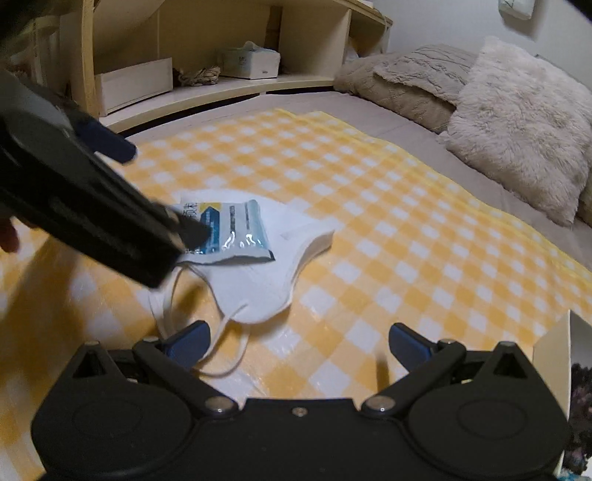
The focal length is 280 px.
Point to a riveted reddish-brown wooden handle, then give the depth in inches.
I don't see any riveted reddish-brown wooden handle in this image.

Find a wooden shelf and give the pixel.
column 221, row 88

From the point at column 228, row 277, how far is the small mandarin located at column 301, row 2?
I don't see any small mandarin in this image.

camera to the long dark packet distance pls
I can't spot any long dark packet.

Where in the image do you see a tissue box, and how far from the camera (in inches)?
column 251, row 61, 20.4 inches

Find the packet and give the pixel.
column 236, row 229

